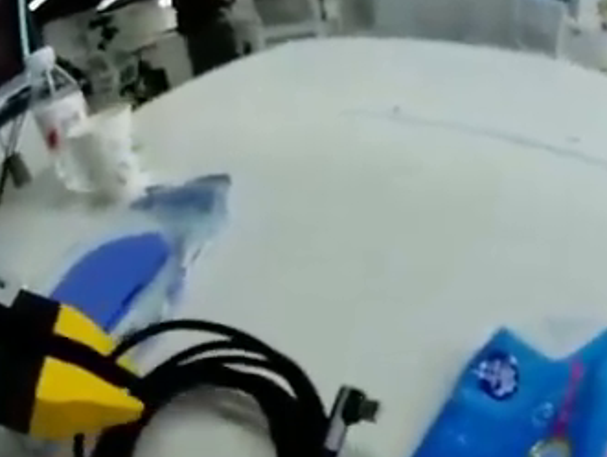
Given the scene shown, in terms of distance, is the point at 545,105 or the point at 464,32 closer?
the point at 545,105

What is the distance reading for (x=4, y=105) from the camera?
0.451 meters

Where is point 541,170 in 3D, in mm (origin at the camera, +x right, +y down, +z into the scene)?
(200, -60, 287)

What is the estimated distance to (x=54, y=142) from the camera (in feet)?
1.160

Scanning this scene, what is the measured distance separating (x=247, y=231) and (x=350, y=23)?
2.613m

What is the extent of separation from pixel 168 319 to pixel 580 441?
208 mm

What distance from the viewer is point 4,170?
18.40 inches

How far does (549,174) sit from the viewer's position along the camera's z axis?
0.923 feet

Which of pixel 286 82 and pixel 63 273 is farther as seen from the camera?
pixel 286 82

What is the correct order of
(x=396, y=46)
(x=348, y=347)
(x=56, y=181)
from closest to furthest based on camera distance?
(x=348, y=347) → (x=56, y=181) → (x=396, y=46)

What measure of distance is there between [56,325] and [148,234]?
0.133 m

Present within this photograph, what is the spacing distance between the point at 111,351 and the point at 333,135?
0.968 ft

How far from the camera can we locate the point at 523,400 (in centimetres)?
12.3

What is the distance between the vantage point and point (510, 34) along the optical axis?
0.931 meters

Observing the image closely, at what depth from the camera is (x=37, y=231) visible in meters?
0.355

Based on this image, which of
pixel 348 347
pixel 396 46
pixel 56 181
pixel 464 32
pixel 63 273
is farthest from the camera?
pixel 464 32

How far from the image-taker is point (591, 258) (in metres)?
0.196

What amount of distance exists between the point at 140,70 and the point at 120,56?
52.6 cm

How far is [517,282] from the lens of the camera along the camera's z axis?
190 mm

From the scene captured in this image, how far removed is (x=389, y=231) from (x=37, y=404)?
209 mm

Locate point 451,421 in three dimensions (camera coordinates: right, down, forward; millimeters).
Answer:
(57, 69, 125)

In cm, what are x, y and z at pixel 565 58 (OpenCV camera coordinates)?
(153.6, -112.2, 179.6)

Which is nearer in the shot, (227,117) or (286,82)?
(227,117)
